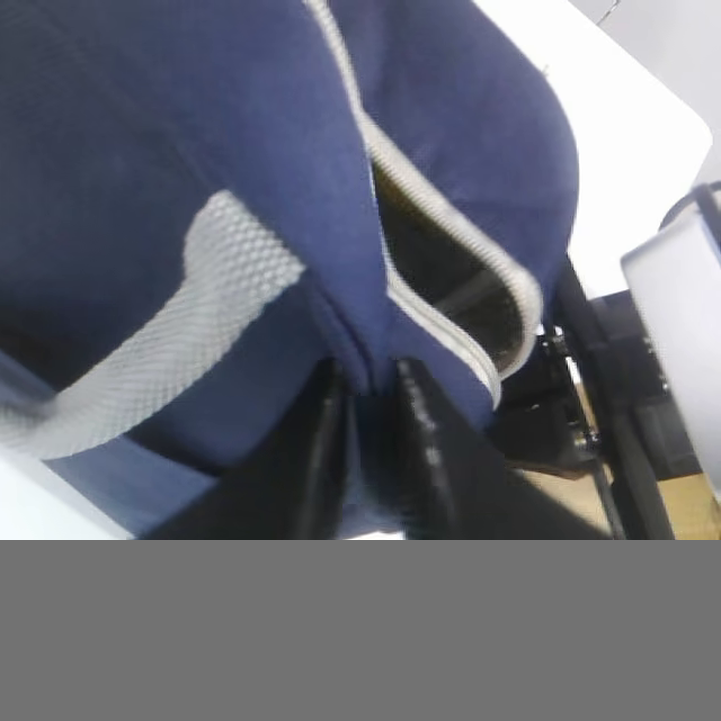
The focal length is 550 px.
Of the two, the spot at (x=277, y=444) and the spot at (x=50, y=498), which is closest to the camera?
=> The spot at (x=277, y=444) is nearer the lens.
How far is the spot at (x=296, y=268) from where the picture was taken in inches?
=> Close to 3.7 inches.
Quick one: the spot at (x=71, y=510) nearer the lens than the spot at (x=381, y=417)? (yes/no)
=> no
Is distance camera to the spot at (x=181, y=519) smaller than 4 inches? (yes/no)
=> yes
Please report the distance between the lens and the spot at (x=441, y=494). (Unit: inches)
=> 2.7 inches from the camera.
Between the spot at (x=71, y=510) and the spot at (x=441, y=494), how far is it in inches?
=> roughly 7.0 inches
